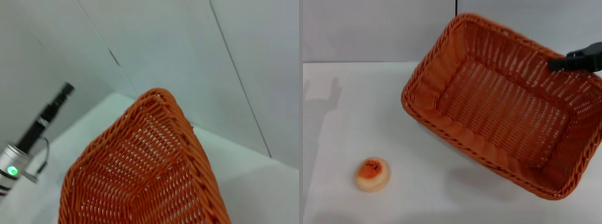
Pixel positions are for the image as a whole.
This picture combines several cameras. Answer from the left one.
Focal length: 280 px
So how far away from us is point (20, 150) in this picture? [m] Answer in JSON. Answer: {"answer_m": 0.436}
